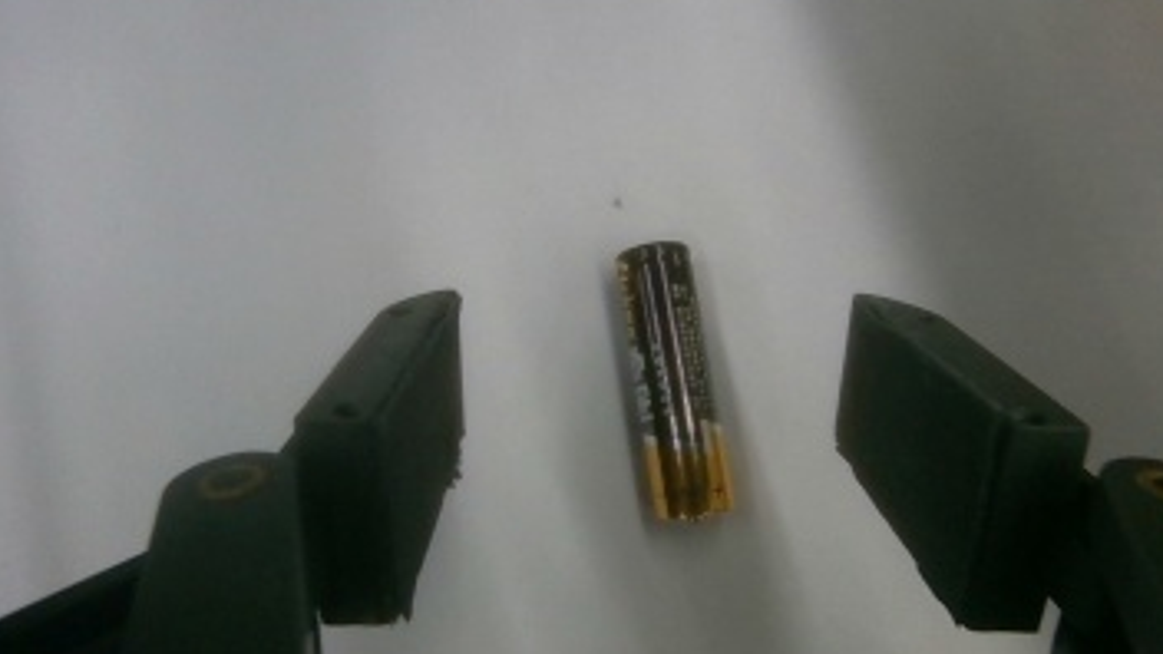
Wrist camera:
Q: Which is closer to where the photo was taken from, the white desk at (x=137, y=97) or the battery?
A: The battery is closest.
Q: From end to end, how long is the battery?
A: I make the battery about 48mm.
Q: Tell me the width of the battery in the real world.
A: Close to 13mm.
